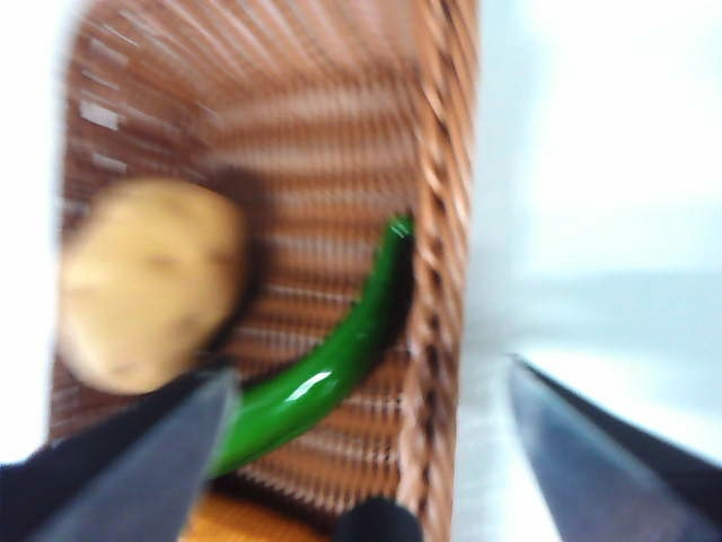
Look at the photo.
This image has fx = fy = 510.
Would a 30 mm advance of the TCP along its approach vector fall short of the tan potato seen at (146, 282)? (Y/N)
Y.

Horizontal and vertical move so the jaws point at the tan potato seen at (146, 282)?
Left 81 mm, then up 1 mm.

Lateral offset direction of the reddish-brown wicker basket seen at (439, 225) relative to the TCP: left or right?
Right.

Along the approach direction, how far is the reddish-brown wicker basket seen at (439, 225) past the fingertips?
29 mm.

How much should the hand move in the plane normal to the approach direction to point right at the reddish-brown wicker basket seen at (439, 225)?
Right 18 mm, then up 33 mm.

